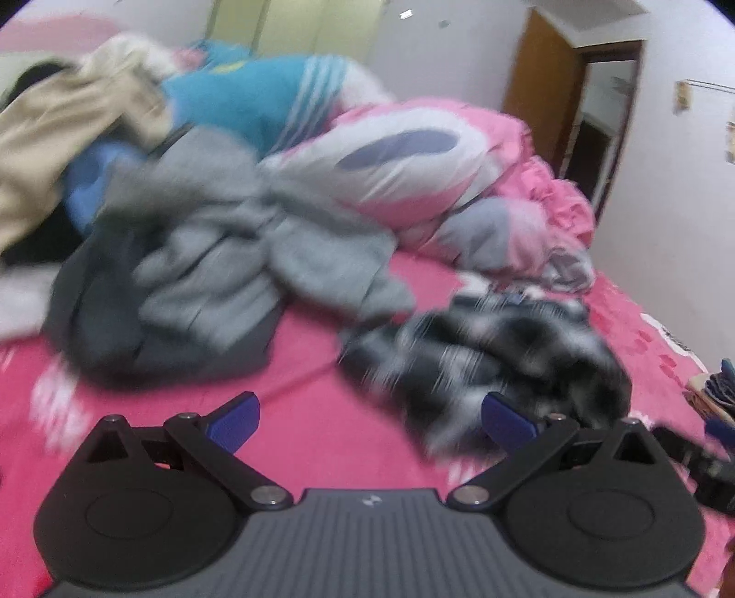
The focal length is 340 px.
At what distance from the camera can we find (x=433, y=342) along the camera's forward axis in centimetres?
29.4

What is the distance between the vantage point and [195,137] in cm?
36.7

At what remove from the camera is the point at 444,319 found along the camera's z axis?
295mm

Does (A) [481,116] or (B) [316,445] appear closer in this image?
(B) [316,445]

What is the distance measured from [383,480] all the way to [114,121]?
437mm

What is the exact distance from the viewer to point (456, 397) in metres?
0.248

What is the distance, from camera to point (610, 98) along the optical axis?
1.936 m

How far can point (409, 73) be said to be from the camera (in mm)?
2073

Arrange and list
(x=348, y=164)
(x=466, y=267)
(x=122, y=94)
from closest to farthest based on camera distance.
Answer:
1. (x=122, y=94)
2. (x=348, y=164)
3. (x=466, y=267)

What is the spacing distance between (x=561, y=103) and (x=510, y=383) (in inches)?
113.86

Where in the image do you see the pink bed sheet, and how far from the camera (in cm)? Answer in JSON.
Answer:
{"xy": [312, 414], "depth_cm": 25.7}

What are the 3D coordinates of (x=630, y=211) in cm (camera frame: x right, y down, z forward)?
(154.5, -61.4, 153.4)

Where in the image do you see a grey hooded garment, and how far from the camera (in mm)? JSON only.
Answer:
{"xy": [220, 257], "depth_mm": 317}

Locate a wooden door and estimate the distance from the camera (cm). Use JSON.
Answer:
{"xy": [542, 87], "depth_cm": 191.2}

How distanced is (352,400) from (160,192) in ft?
0.896

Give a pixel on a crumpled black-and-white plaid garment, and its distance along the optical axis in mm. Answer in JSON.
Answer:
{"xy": [486, 354], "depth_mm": 266}

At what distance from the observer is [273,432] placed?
23.3 cm

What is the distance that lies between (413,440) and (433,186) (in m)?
0.421

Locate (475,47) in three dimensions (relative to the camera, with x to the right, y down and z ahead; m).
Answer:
(0.800, -2.036, 1.939)

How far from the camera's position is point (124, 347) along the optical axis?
0.716ft

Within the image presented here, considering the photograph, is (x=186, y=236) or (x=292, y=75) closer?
(x=186, y=236)
